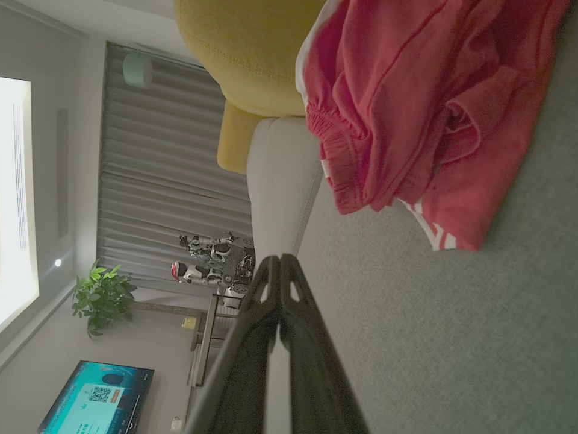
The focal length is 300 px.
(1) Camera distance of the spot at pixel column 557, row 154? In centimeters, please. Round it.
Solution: About 13 centimeters.
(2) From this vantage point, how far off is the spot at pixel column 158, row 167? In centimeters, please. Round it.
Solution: About 373 centimeters.
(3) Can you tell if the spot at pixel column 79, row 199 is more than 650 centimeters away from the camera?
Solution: No.
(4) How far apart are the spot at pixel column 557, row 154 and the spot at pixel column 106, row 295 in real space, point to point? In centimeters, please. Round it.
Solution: About 390 centimeters.
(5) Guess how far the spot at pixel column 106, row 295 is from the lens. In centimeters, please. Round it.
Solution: About 322 centimeters.
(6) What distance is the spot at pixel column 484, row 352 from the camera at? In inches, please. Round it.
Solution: About 6 inches.
